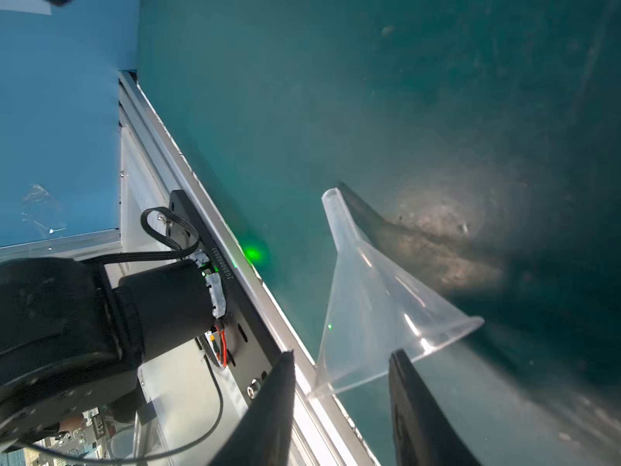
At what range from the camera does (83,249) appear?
0.508m

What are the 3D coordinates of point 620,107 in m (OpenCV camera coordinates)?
(0.083, -0.031, 0.059)

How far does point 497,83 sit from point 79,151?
20.90 inches

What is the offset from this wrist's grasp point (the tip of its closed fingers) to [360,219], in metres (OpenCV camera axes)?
(0.016, -0.051, 0.030)

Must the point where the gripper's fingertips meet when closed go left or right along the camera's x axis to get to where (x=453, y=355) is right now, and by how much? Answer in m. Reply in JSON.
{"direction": "right", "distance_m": 0.051}

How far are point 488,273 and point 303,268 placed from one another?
0.338ft

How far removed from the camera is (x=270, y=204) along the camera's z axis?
180 mm

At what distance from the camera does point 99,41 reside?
34.2 cm

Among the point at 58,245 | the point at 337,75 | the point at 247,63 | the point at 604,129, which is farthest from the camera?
the point at 58,245

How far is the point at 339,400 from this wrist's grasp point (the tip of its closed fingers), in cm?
8.6

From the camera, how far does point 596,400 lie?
0.076 meters

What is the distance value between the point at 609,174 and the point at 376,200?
0.076m

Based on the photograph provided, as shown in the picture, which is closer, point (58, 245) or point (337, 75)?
point (337, 75)

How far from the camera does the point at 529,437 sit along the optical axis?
0.092 meters

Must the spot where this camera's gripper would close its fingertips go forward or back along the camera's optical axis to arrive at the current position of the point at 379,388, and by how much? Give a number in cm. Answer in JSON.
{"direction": "forward", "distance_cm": 4.3}

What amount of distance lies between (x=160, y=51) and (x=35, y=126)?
0.236 meters

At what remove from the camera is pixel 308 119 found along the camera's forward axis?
5.55 inches

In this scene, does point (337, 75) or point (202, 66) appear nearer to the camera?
point (337, 75)

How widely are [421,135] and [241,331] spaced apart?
0.625 ft

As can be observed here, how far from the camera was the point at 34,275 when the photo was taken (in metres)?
0.159

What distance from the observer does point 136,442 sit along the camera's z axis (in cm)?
62.2

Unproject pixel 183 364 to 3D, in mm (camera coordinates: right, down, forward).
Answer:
(-169, 165, 387)

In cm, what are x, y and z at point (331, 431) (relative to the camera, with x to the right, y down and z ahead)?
(1.5, 12.0, 17.8)

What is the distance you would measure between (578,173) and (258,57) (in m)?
0.169

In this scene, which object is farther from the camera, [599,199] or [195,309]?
[195,309]

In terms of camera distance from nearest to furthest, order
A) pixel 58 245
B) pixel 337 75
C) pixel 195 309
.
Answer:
pixel 337 75
pixel 195 309
pixel 58 245

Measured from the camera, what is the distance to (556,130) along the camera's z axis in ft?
0.227
